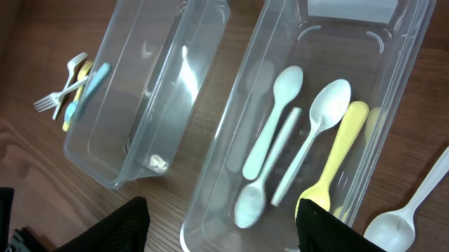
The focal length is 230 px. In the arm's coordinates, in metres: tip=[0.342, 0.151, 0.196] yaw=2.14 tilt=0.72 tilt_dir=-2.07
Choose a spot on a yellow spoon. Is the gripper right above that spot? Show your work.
Yellow spoon: pixel (316, 193)
Spot straight below the gripper: (286, 182)
Error right in the image ≈ 0.033 m
Error up in the image ≈ -0.012 m
Image right, in the arm's axes = (cos(yaw), sin(yaw)) = (cos(2.14), sin(2.14)) = (-0.539, 0.842)
Image up, in the arm's axes = (-sin(yaw), cos(yaw)) = (-0.842, -0.539)
Move = error right · image right + error up · image up = 0.033 · (-0.539, 0.842) + (-0.012) · (-0.842, -0.539) = (-0.008, 0.034) m
Goal = tip + move = (0.342, 0.151) + (-0.008, 0.034) = (0.334, 0.185) m
Length of the move = √((-0.008)² + 0.034²) = 0.035 m
Lined up (within 0.02 m)? 0.035 ≥ 0.02, so no
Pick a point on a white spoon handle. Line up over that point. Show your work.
White spoon handle: pixel (440, 168)
Spot straight below the gripper: (286, 182)
Error right in the image ≈ 0.150 m
Error up in the image ≈ 0.018 m
Image right, in the arm's axes = (cos(yaw), sin(yaw)) = (cos(2.14), sin(2.14)) = (-0.539, 0.842)
Image up, in the arm's axes = (-sin(yaw), cos(yaw)) = (-0.842, -0.539)
Move = error right · image right + error up · image up = 0.150 · (-0.539, 0.842) + 0.018 · (-0.842, -0.539) = (-0.096, 0.117) m
Goal = tip + move = (0.342, 0.151) + (-0.096, 0.117) = (0.246, 0.268) m
Length of the move = √((-0.096)² + 0.117²) = 0.151 m
Lined up before moving (within 0.02 m)? 0.151 ≥ 0.02, so no
